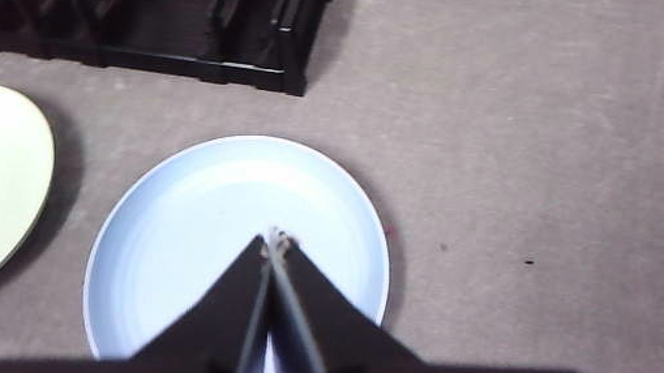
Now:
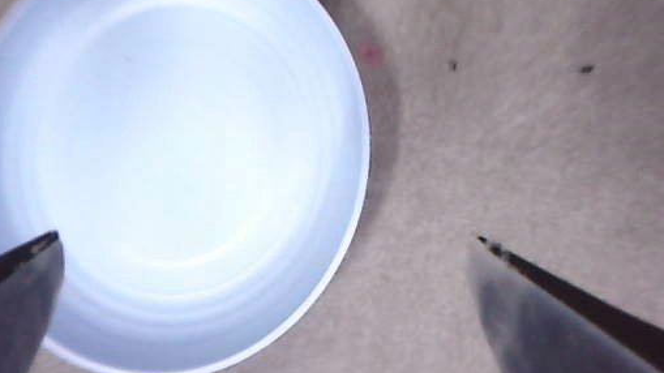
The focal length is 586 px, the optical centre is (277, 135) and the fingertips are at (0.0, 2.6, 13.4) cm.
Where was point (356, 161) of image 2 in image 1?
[378, 293]
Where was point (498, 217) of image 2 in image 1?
[471, 353]
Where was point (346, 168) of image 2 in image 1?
[370, 298]
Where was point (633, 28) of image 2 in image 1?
[557, 240]
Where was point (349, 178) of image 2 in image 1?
[372, 306]
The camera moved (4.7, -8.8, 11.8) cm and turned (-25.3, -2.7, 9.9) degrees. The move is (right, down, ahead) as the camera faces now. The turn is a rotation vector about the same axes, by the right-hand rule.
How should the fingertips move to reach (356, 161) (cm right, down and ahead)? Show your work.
In image 1: (378, 293)
Lens distortion: small
With the camera's turn undone = (378, 293) rotated by (25.3, 2.7, -9.9) degrees = (409, 9)
Parallax in y = 9 − 161 = -152 px
Pixels from centre = 9 − 135 = -126 px
Depth = (focal length × move down − pixels from centre × move ahead) ÷ parallax = (586 × (-8.8) − (-126) × 11.8) ÷ (-152) = (-5156.8 − (-1486.8)) ÷ (-152) = -3670 ÷ (-152) = 24.1 cm
Right of the camera = (x − centre x) × depth ÷ focal length = (356 − 277) × 24.1 ÷ 586 = 3.2 cm
Down from the camera = (y − centre y) × depth ÷ focal length = (161 − 135) × 24.1 ÷ 586 = 1.1 cm
From the fingertips = (right, down, depth) − fingertips = (3.2, 1.1, 24.1) − (0.0, 2.6, 13.4) = (3.2, -1.5, 10.7) cm
Is that point where the fingertips would close? no
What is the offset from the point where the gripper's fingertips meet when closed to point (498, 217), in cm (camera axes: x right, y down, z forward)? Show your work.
In image 1: (471, 353)
Lens distortion: small
With the camera's turn undone = (471, 353) rotated by (25.3, 2.7, -9.9) degrees = (504, 50)
Parallax in y = 50 − 217 = -167 px
Pixels from centre = 50 − 135 = -85 px
Depth = (focal length × move down − pixels from centre × move ahead) ÷ parallax = (586 × (-8.8) − (-85) × 11.8) ÷ (-167) = (-5156.8 − (-1003)) ÷ (-167) = -4153.8 ÷ (-167) = 24.9 cm
Right of the camera = (x − centre x) × depth ÷ focal length = (498 − 277) × 24.9 ÷ 586 = 9.4 cm
Down from the camera = (y − centre y) × depth ÷ focal length = (217 − 135) × 24.9 ÷ 586 = 3.5 cm
From the fingertips = (right, down, depth) − fingertips = (9.4, 3.5, 24.9) − (0.0, 2.6, 13.4) = (9.4, 0.9, 11.5) cm
Is that point where the fingertips would close? no
